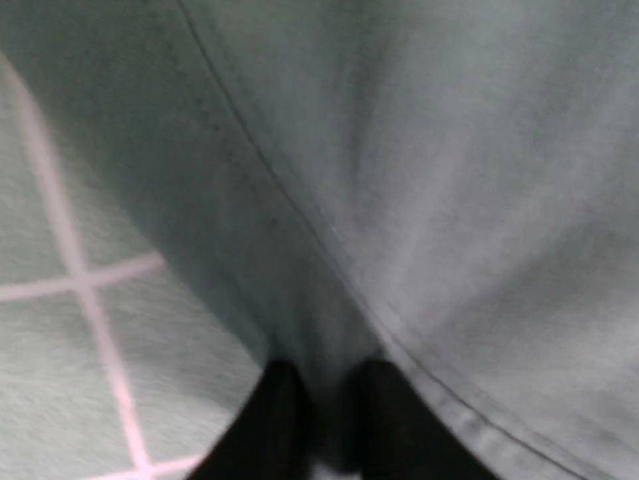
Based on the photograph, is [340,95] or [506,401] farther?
[506,401]

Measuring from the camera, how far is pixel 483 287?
11.2 centimetres

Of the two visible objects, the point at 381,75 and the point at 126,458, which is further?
the point at 126,458

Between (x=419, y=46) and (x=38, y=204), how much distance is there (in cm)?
6.6

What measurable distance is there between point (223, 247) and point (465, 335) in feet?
0.162

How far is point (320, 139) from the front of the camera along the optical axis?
0.318 feet

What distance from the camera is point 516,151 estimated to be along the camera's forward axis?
10.4 centimetres

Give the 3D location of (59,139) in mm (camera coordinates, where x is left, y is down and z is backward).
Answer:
(40, -16, -94)

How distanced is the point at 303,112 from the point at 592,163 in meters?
0.055

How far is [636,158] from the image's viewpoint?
115mm

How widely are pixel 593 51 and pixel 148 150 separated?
0.076 meters

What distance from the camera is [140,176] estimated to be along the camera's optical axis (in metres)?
0.098

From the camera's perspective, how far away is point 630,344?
126 mm

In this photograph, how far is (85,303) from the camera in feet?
0.352

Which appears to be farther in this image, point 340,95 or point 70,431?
point 70,431

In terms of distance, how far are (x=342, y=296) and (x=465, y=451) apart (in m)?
0.034

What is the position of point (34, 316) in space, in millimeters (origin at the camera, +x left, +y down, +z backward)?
(51, 14, -107)

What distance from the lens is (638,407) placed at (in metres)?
0.133

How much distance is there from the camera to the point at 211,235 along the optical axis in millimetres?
103

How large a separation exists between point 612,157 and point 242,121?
0.069 m

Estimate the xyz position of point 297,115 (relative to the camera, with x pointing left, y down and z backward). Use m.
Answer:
(0.003, -0.019, -0.095)
